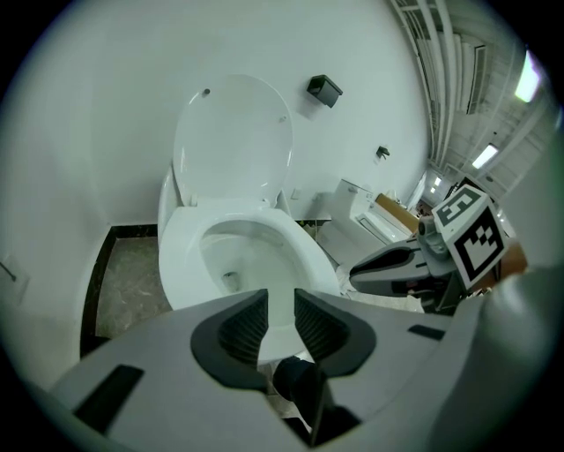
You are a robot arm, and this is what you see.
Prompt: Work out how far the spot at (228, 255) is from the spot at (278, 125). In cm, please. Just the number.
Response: 48.4

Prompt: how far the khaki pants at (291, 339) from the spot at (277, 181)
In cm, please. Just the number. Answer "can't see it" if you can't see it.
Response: can't see it

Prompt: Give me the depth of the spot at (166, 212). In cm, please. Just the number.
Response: 27.3

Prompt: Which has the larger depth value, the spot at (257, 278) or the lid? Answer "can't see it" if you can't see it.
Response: spot at (257, 278)

